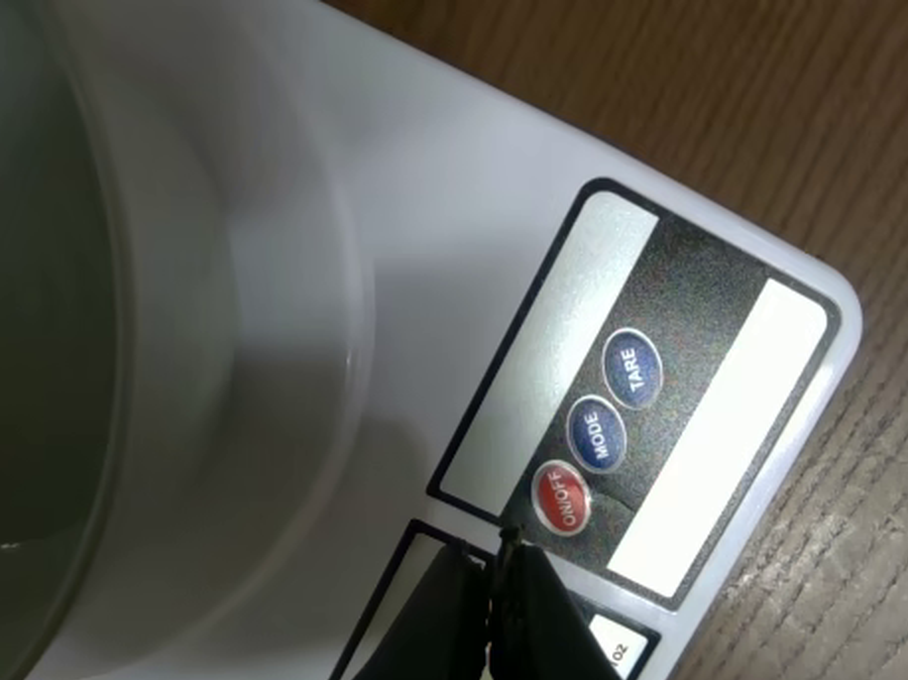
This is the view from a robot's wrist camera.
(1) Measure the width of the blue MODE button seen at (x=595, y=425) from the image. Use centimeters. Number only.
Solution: 1.1
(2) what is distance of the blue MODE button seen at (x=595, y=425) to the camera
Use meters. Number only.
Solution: 0.124
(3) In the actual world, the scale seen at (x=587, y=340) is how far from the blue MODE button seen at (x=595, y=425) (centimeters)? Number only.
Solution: 1.7
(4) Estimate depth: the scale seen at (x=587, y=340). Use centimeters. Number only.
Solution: 12.1
